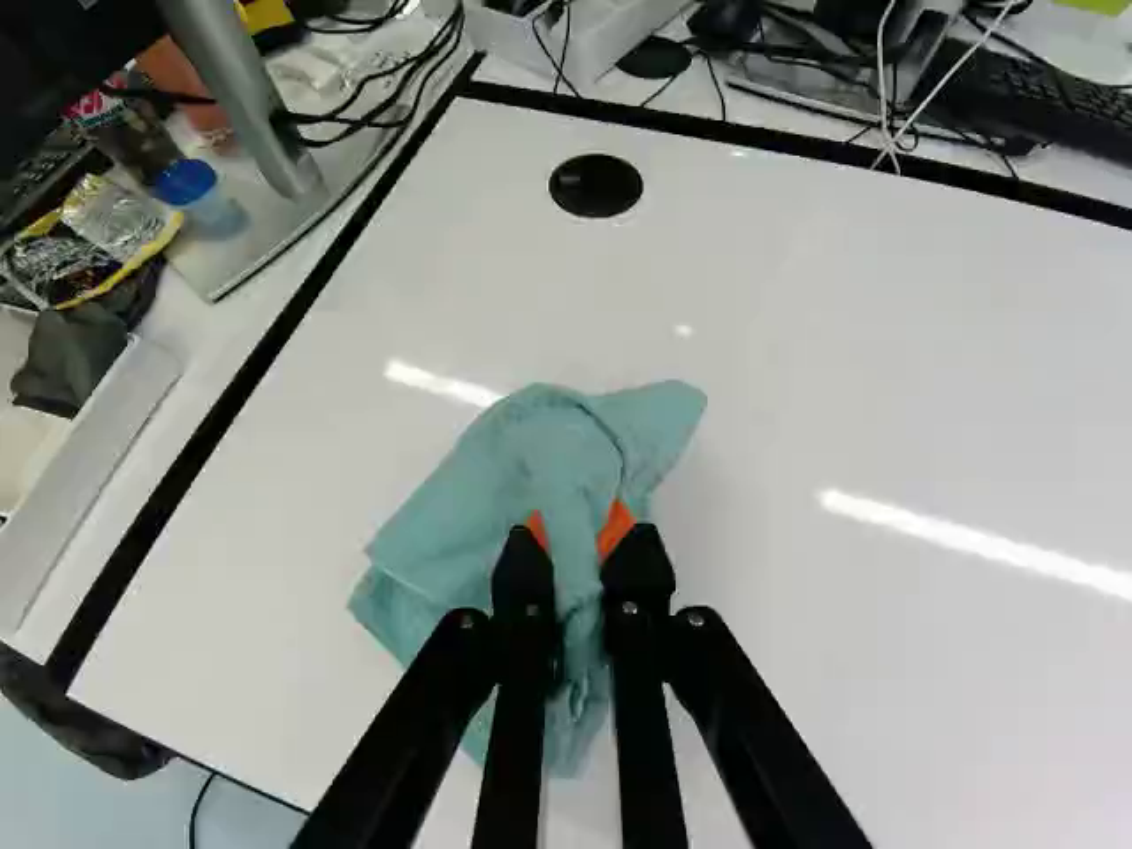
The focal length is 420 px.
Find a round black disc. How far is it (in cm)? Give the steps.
Location: (596, 186)
Edges: (549, 186), (642, 186)
Span in the image = 642 - 549 = 93 px
True span ≈ 8.9 cm
Distance = focal length * true span / span in the image = 420 * 8.9 / 93 = 40.2 cm
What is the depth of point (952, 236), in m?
0.370
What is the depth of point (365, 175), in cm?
48.3
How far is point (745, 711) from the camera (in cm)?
9.7
